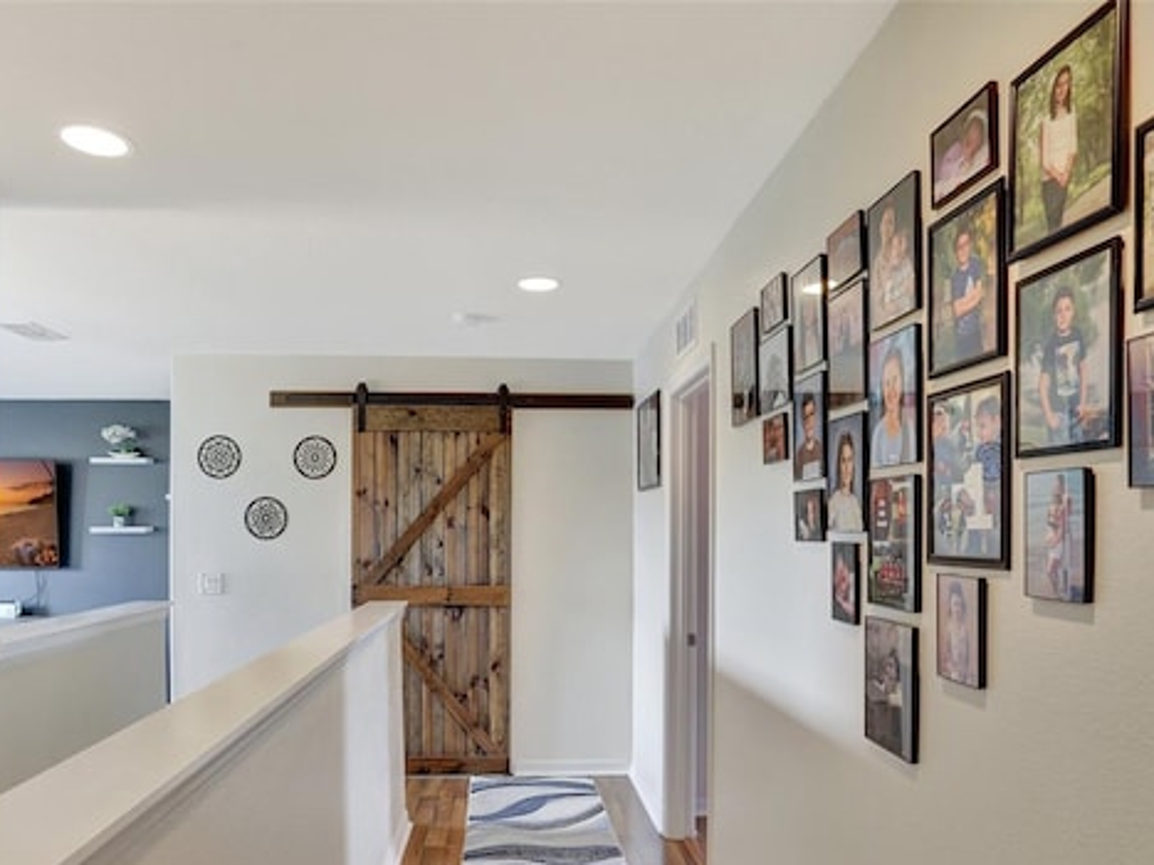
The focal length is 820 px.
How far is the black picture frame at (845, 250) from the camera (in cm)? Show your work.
Edge pixels: (864, 211), (828, 290)
True span ≈ 18.0 cm
Span in the image = √((864 - 828)² + (290 - 211)²) = 87 px
Distance from the camera = focal length × true span / span in the image = 820 × 18.0 / 87 = 169.7 cm
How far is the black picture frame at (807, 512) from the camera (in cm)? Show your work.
Edge pixels: (808, 488), (809, 542)
True span ≈ 12.6 cm
Span in the image = √((809 - 808)² + (542 - 488)²) = 54 px
Distance from the camera = focal length × true span / span in the image = 820 × 12.6 / 54 = 191.3 cm
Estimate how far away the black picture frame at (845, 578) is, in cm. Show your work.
Edge pixels: (846, 541), (845, 624)
True span ≈ 17.1 cm
Span in the image = √((846 - 845)² + (624 - 541)²) = 83 px
Distance from the camera = focal length × true span / span in the image = 820 × 17.1 / 83 = 168.9 cm
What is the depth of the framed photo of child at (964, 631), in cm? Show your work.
Edge pixels: (961, 574), (961, 686)
True span ≈ 17.4 cm
Span in the image = 686 - 574 = 112 px
Distance from the camera = focal length × true span / span in the image = 820 × 17.4 / 112 = 127.4 cm
